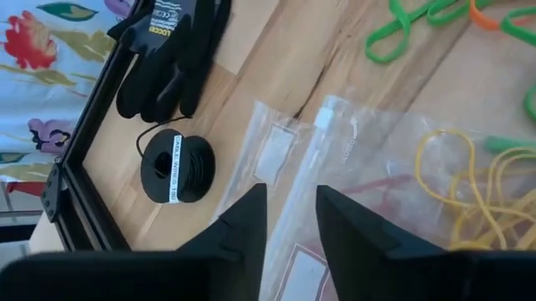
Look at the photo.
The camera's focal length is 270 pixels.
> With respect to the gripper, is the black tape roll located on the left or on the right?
Left
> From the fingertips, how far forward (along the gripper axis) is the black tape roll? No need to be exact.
Approximately 137 mm
